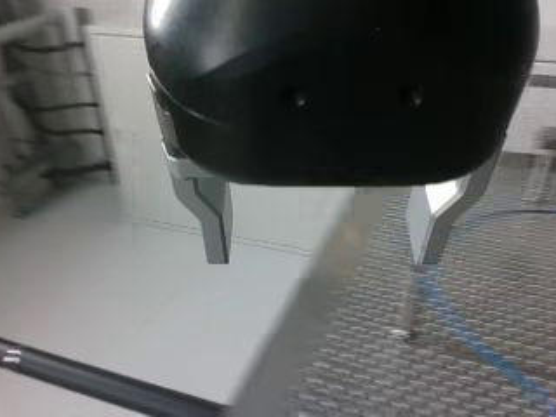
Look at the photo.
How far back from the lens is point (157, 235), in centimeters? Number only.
192.1

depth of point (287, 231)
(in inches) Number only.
69.2

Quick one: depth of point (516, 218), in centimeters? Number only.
71.6

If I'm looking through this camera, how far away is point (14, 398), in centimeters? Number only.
136.4

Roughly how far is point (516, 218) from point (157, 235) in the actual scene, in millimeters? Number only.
1429

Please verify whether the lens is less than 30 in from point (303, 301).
Yep.

